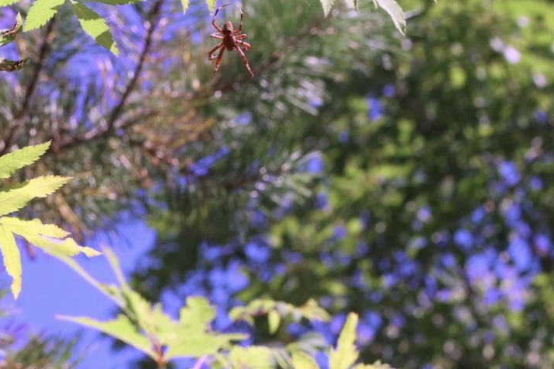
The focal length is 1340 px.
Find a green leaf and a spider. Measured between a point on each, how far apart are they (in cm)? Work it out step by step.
Green leaf: at (19, 195), depth ≈ 69.0 cm
Spider: at (229, 40), depth ≈ 68.1 cm
Gap across the image ≈ 13.3 cm
Depth gap = 69.0 − 68.1 = 0.9 cm
Total distance = √(gap across the image² + depth gap²) = √(13.3² + 0.9²) = 13.3 cm
